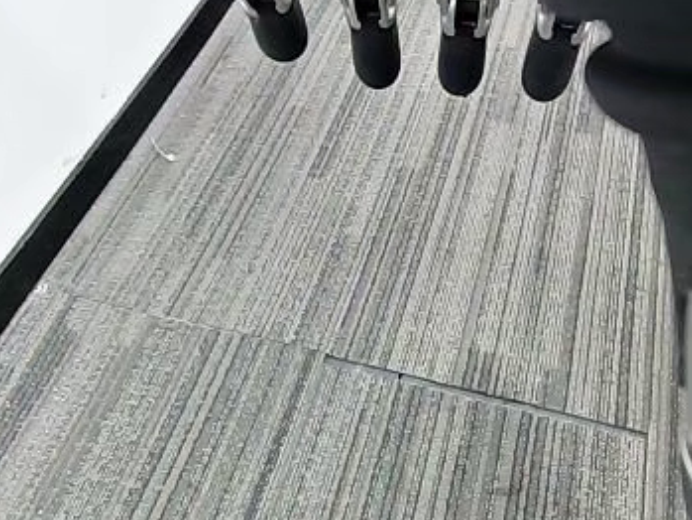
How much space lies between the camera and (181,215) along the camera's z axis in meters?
0.73

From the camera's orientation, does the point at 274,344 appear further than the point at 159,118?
No

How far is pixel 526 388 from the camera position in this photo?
557mm

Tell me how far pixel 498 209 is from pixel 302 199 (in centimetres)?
22.6

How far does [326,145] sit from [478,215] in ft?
0.71

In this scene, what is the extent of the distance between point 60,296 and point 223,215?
0.607 feet

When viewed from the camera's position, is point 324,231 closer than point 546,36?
No

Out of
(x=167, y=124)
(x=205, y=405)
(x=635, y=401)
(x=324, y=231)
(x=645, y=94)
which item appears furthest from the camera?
(x=167, y=124)

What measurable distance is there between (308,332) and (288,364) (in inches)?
1.43

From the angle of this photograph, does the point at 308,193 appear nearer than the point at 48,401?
No

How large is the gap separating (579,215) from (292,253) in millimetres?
317

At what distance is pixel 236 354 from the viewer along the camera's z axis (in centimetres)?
62.5

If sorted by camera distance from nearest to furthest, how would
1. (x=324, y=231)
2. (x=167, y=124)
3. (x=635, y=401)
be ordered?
(x=635, y=401) < (x=324, y=231) < (x=167, y=124)

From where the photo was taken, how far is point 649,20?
57mm

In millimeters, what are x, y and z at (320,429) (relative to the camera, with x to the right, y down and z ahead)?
(-22, 152, 570)

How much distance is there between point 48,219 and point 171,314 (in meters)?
0.18

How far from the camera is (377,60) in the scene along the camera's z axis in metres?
0.18

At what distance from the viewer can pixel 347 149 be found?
0.76 m

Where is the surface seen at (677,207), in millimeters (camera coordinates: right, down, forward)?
(39, -6, 68)

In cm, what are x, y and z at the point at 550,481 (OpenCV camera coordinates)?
(17.1, 18.5, 51.1)

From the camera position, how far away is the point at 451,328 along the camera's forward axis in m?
0.60

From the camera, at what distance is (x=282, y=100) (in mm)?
823

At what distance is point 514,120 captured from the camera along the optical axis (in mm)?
741
